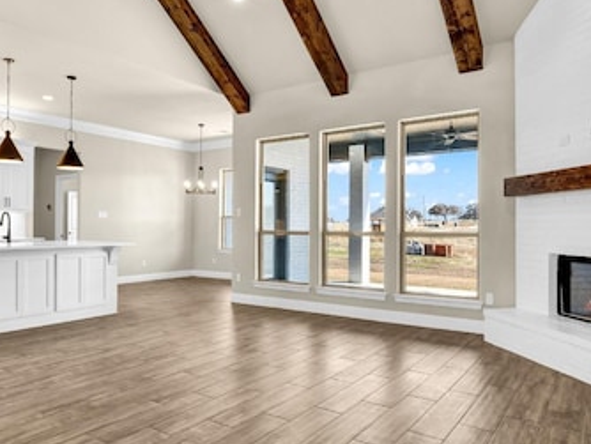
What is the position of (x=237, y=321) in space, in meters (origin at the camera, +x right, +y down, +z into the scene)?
(-0.74, 1.25, 6.09)

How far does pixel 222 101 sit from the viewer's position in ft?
26.0

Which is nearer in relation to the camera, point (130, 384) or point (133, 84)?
point (130, 384)

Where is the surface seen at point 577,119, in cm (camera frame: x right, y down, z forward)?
(247, -91, 429)

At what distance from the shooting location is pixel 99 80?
671 centimetres

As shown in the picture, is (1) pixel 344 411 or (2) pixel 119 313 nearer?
(1) pixel 344 411

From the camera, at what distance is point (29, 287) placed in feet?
18.1

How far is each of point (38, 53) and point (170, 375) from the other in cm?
432

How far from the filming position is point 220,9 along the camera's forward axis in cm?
608

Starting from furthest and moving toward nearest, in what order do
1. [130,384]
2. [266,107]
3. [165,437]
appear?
[266,107], [130,384], [165,437]

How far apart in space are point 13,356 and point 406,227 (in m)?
4.52

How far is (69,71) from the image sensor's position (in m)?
6.32

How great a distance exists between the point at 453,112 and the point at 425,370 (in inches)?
124

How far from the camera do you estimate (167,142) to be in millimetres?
10849

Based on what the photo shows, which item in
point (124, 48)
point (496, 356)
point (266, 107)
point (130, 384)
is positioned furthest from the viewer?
point (266, 107)

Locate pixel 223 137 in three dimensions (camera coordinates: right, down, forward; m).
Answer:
(-1.66, -1.94, 10.87)

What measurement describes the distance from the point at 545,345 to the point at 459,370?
81cm

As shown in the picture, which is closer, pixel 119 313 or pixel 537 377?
pixel 537 377

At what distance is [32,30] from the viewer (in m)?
5.08

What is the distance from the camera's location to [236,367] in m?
4.06

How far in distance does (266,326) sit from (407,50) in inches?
148

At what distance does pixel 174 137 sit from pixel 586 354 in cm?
910

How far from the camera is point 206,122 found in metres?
9.47
